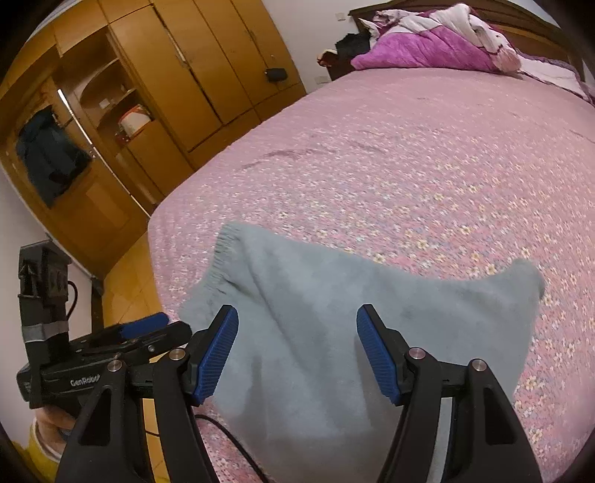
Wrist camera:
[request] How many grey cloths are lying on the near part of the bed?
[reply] One grey cloth.
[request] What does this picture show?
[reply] It shows my black and blue gripper fingers reaching towards a grey cloth on a bed with a pink floral cover, in a room with wooden cupboards.
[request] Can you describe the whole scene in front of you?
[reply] I'm in a bedroom, looking over a bed with a pink floral cover, with a plain grey cloth draped near my gripper and a bundle of purple and white bedding at the far end. Wooden cupboards stand along the left side, with a dark garment hanging there above a tan floor. At the lower left, a hand with a yellow sleeve is beside another black gripper device.
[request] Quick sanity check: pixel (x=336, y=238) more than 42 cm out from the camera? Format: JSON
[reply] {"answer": false}
